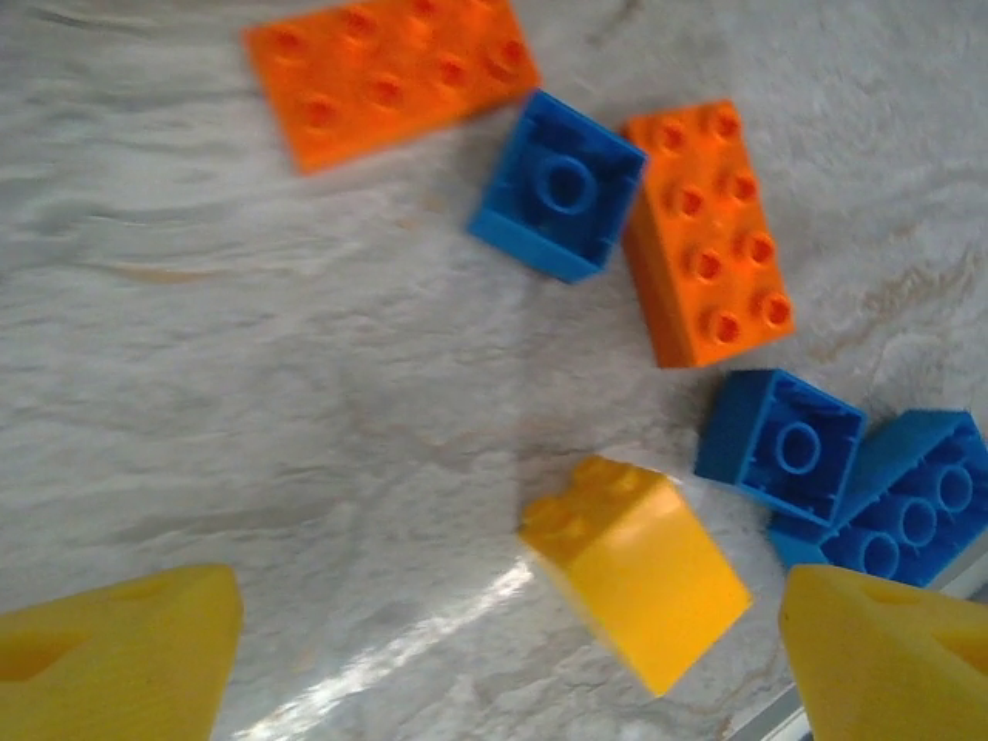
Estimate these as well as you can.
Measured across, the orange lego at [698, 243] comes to 0.04m.
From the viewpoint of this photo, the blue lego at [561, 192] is 0.14m away.
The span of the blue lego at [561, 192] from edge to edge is 0.03m.
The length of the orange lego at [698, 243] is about 0.06m.
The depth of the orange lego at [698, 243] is 0.15m.
